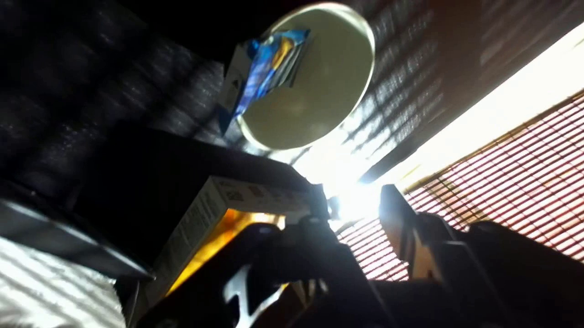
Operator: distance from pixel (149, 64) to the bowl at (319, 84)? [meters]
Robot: 0.129m.
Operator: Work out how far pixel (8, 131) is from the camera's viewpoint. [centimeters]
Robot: 21.4cm.
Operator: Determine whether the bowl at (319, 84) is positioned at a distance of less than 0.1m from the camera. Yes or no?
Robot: No.
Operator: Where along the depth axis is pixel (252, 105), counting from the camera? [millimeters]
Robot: 254mm.
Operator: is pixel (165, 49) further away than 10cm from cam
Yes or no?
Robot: Yes.
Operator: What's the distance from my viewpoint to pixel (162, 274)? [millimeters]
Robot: 349mm.
